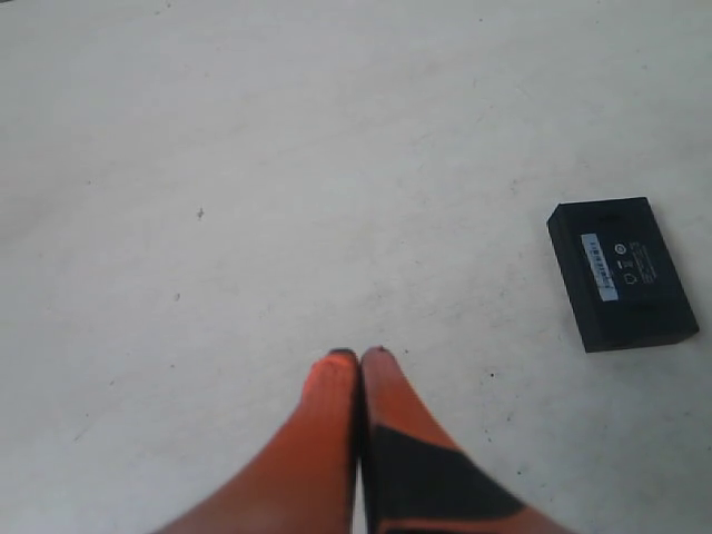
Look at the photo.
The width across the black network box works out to 6 cm.
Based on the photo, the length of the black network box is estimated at 8 cm.
